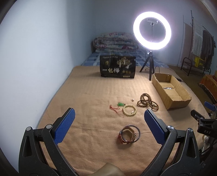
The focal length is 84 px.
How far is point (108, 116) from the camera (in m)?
0.32
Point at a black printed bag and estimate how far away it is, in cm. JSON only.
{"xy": [117, 66], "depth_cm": 53.4}
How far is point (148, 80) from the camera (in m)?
0.53
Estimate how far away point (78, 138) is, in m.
0.23
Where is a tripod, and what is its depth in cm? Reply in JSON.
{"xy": [151, 30], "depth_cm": 39.7}
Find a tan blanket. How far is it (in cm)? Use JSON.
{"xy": [88, 94], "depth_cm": 42.4}
